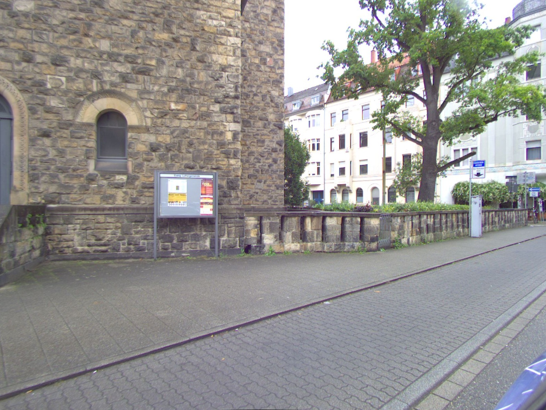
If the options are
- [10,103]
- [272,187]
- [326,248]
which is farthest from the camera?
[272,187]

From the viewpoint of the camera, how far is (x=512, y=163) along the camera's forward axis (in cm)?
3369

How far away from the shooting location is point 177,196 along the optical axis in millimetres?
7858

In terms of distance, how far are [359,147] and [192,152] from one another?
40894 mm

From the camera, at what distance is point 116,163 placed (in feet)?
26.0

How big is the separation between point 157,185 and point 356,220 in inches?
213

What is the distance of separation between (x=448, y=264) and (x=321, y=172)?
142 ft

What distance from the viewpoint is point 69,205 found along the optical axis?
7.43 metres

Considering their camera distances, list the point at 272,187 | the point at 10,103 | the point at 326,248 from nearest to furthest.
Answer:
the point at 10,103
the point at 326,248
the point at 272,187

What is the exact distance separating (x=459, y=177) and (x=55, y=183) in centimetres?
3900

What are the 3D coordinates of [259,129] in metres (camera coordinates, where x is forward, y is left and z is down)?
(12.10, 0.50, -2.60)

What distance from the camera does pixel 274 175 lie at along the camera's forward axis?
1229 cm

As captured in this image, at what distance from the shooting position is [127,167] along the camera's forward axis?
780 centimetres

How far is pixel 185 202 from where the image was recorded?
313 inches

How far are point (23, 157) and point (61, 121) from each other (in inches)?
42.9

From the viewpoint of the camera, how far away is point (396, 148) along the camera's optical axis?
42431 millimetres

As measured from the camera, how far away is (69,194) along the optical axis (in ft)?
24.4

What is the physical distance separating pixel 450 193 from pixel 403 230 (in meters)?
31.2

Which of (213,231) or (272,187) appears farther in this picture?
(272,187)

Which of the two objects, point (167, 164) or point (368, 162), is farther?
point (368, 162)

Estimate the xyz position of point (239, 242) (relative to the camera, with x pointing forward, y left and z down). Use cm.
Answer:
(856, 86, 90)

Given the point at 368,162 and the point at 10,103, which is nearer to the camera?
the point at 10,103

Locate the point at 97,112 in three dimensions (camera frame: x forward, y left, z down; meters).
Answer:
(7.63, 4.01, -2.04)
